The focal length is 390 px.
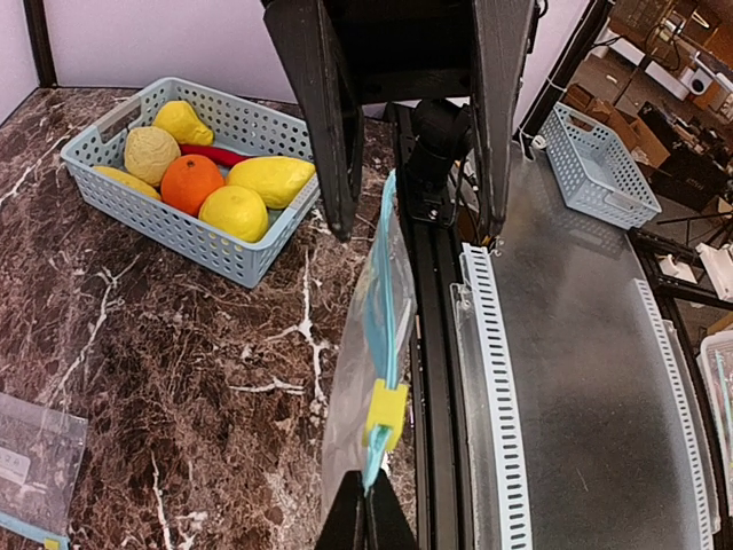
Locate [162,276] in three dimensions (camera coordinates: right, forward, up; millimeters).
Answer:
(-211, 392, 0)

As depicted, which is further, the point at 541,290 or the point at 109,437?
the point at 541,290

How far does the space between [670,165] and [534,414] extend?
3398 millimetres

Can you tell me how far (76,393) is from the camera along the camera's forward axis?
297 millimetres

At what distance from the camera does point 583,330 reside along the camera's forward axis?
49.0 centimetres

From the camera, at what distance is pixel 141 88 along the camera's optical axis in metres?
0.605

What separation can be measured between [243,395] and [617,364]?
497 millimetres

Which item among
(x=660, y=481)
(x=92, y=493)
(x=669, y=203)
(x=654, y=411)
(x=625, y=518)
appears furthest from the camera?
(x=669, y=203)

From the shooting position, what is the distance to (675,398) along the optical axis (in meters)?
0.462

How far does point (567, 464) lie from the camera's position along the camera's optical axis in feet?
1.211

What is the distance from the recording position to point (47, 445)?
0.854 ft

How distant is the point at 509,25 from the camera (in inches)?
3.58

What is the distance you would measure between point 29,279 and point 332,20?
44.0 cm

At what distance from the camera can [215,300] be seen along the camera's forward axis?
392mm

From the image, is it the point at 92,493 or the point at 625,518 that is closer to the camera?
the point at 92,493

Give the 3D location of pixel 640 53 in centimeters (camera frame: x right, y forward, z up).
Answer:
(51.7, 50.3, 40.6)

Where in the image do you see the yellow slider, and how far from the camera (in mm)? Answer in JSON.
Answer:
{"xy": [386, 414], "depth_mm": 86}

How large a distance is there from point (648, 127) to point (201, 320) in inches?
150.78
